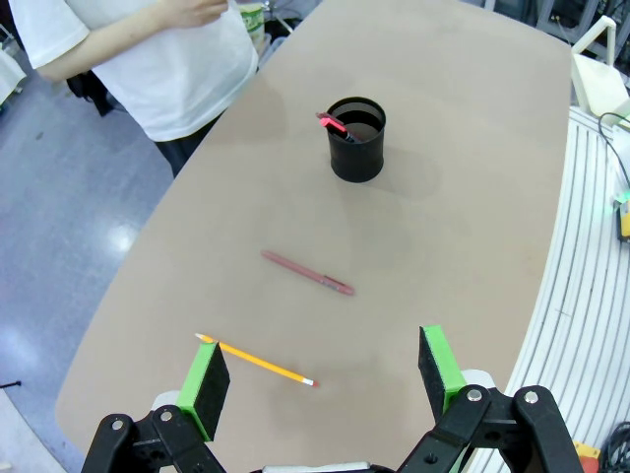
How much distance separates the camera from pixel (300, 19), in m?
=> roughly 2.28 m
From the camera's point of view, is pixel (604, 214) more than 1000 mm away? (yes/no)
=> no
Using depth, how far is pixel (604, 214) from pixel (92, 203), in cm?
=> roughly 229 cm
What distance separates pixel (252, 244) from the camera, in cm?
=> roughly 52 cm
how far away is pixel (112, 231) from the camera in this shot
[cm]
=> roughly 171 cm
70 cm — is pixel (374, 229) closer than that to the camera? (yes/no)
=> yes
